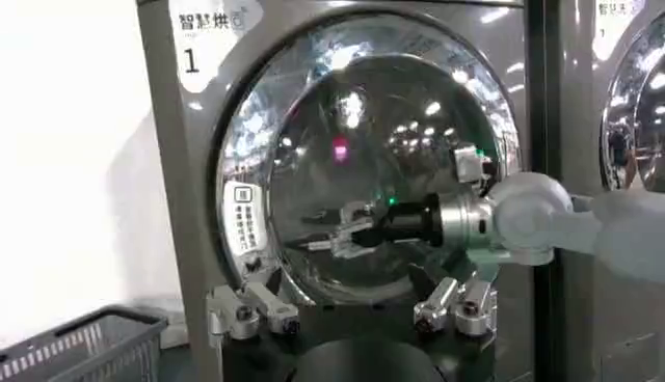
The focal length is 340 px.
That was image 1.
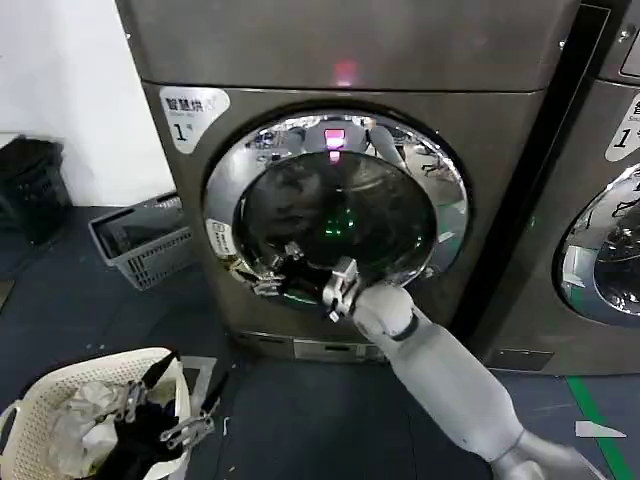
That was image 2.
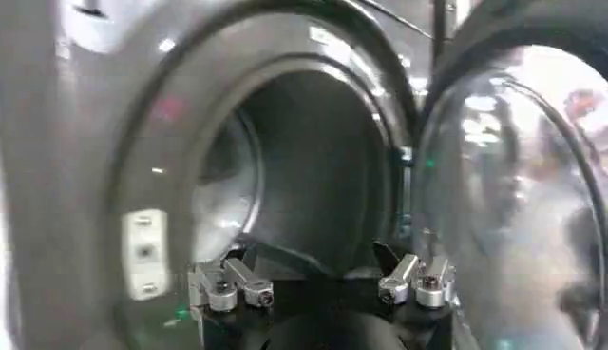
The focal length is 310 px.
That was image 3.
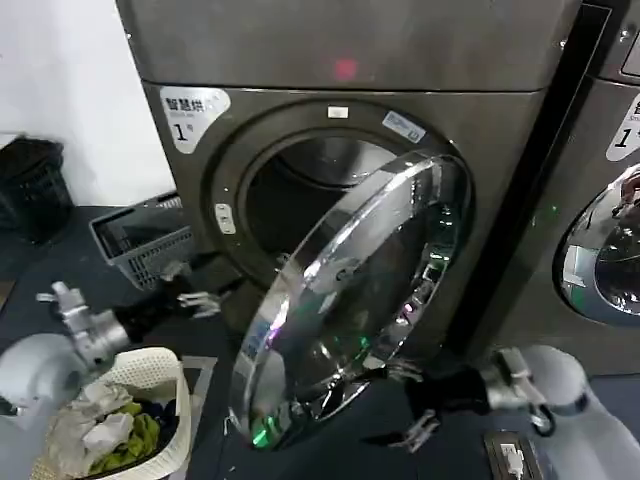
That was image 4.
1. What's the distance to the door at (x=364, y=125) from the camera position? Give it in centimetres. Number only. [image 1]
57.8
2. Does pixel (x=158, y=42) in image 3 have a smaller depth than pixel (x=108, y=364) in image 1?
yes
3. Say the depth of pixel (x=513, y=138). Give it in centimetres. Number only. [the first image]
62.4
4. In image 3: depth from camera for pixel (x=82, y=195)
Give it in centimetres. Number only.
25.3
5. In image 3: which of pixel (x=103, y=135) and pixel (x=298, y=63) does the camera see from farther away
pixel (x=298, y=63)
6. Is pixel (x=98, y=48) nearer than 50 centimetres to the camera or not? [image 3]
yes
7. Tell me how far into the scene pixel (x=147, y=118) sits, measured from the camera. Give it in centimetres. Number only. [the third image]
27.9
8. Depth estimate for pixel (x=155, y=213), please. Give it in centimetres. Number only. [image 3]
29.5
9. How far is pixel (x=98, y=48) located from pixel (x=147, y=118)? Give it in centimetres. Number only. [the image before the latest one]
6.3
